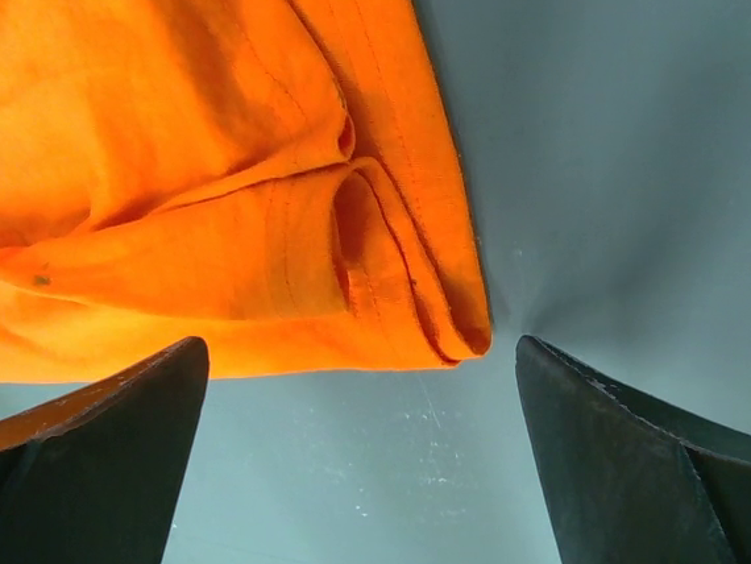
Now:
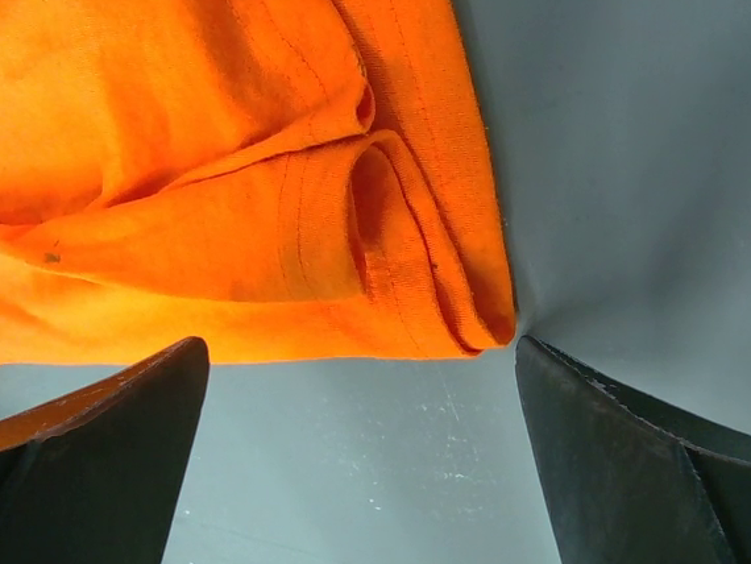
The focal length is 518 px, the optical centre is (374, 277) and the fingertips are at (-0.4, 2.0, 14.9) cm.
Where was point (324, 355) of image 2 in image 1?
[309, 368]
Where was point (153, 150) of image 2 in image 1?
[141, 176]
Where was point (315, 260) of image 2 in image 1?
[301, 279]
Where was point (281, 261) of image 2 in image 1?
[268, 281]
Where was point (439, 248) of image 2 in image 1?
[418, 266]
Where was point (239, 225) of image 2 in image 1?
[226, 248]
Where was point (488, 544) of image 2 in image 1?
[472, 546]
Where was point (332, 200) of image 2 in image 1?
[316, 224]
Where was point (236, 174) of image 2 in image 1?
[223, 199]
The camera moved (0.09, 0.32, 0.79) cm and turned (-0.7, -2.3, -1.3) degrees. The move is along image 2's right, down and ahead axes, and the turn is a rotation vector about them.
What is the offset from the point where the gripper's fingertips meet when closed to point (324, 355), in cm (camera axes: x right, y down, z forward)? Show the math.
Same point in image 1: (309, 368)
Lens distortion: small
Corrected for the turn = (309, 368) rotated by (0.7, 2.3, 1.3) degrees = (328, 360)
Disparity in y = 360 - 355 = 5 px, too small to triangulate
Depth: about 17.3 cm
Right of the camera = (x - centre x) * depth / focal length = (324 - 374) * 17.3 / 518 = -1.7 cm
Down from the camera = (y - centre y) * depth / focal length = (355 - 277) * 17.3 / 518 = 2.6 cm
Offset = (right, down, depth) - fingertips = (-1.7, 2.6, 17.3) - (-0.4, 2.0, 14.9) = (-1.3, 0.6, 2.4) cm
Is that point where the fingertips would close? no
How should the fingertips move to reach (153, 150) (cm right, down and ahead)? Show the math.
Same point in image 1: (141, 176)
Lens distortion: small
Corrected for the turn = (141, 176) rotated by (0.7, 2.3, 1.3) degrees = (167, 166)
Disparity in y = 166 - 150 = 16 px
Pixels from centre = 166 - 277 = -111 px
Depth = (focal length * move down - pixels from centre * move ahead) / disparity = (518 * 0.32 - (-111) * 0.79) / 16 = (165.76 - (-87.69)) / 16 = 253.45 / 16 = 15.8 cm
Right of the camera = (x - centre x) * depth / focal length = (153 - 374) * 15.8 / 518 = -6.7 cm
Down from the camera = (y - centre y) * depth / focal length = (150 - 277) * 15.8 / 518 = -3.9 cm
Offset = (right, down, depth) - fingertips = (-6.7, -3.9, 15.8) - (-0.4, 2.0, 14.9) = (-6.3, -5.9, 0.9) cm
Is that point where the fingertips would close? no
